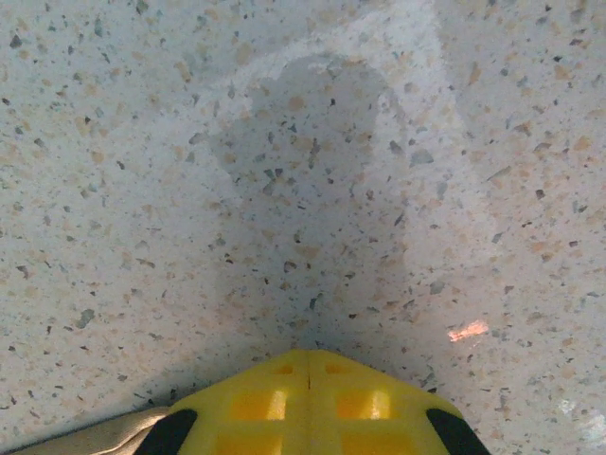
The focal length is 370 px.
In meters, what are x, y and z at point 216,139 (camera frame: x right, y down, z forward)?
(-0.021, -0.022, 0.089)

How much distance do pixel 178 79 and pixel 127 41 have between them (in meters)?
0.014

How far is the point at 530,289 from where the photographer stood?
99 mm

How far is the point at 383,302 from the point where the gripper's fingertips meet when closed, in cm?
2.6

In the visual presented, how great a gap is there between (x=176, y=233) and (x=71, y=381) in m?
0.059

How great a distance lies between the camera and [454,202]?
3.65 inches

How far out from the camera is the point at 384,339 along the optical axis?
104 millimetres

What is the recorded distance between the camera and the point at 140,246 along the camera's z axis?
0.097 m

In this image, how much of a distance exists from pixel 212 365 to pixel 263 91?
0.251 ft

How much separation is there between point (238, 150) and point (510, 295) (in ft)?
0.267

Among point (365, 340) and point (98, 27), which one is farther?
point (365, 340)

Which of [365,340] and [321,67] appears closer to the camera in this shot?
[321,67]

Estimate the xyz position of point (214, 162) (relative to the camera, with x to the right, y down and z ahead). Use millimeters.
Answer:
(-22, -17, 91)

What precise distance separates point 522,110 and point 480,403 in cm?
8.3

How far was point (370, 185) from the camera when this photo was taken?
92 millimetres

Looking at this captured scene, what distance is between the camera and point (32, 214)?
0.312 ft

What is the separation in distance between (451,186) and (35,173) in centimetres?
10.4

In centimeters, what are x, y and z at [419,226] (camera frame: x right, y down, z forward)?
(2.9, -0.1, 9.5)

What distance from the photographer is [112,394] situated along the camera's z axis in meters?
0.111

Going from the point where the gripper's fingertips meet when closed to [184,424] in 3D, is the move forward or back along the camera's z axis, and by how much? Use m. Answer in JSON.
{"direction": "back", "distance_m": 0.034}

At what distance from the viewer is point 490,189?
0.092 metres

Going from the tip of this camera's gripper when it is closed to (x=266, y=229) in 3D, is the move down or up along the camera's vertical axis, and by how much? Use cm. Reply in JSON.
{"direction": "up", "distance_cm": 3.5}

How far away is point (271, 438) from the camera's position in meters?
0.057

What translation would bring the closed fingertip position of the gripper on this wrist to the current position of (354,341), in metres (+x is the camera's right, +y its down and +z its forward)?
(0.013, -0.003, 0.012)
